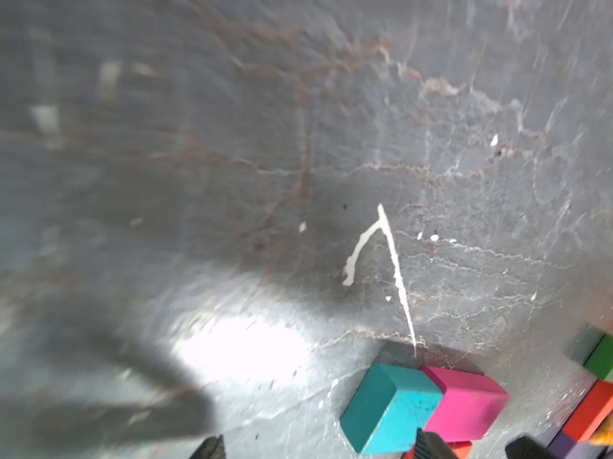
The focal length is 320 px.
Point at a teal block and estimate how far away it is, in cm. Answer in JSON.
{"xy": [397, 398], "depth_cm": 11.2}
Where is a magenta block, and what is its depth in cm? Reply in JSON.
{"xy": [471, 406], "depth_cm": 14.3}
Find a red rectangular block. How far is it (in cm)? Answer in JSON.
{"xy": [605, 394], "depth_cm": 27.5}
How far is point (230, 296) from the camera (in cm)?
8.3
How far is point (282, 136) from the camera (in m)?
0.07
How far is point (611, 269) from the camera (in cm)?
19.3
